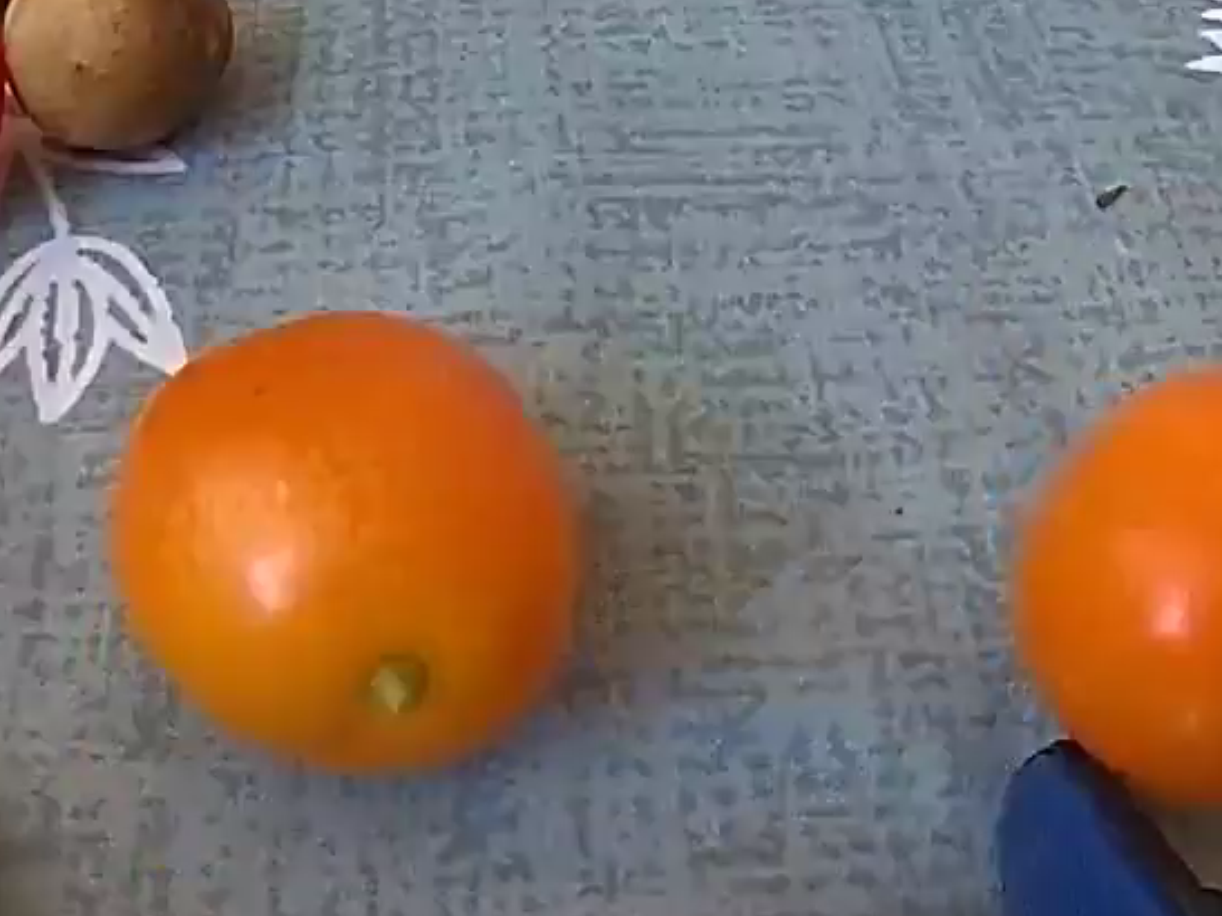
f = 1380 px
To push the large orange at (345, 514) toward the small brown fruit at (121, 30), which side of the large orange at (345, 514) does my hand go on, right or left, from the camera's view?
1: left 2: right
2
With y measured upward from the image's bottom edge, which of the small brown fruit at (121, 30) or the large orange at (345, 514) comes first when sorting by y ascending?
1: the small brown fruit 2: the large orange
2
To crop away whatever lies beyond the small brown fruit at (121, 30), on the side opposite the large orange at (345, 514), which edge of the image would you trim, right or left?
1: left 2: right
1
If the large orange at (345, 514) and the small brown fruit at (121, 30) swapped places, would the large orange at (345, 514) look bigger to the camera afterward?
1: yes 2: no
2
